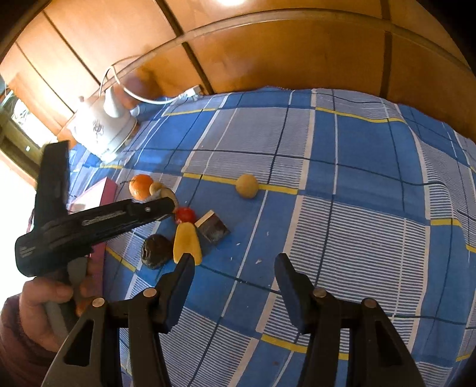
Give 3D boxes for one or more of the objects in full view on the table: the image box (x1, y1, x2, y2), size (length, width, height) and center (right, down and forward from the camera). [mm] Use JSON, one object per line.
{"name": "round tan ball", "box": [235, 174, 259, 199], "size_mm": [24, 22, 17], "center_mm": [12, -6, 210]}

